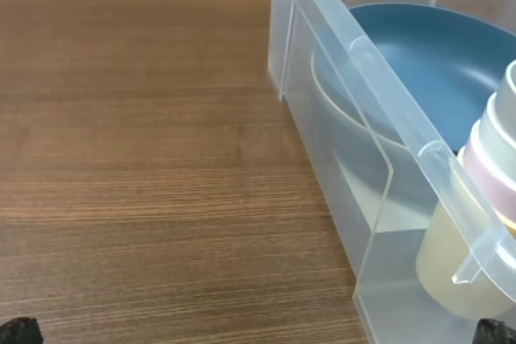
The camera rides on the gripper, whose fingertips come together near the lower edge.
the blue bowl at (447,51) left/right of gripper: right
the blue bowl axial distance ahead of gripper (millimetres): 344
the blue bowl vert. offset from the tool axis, wrist cam (millimetres): up: 2
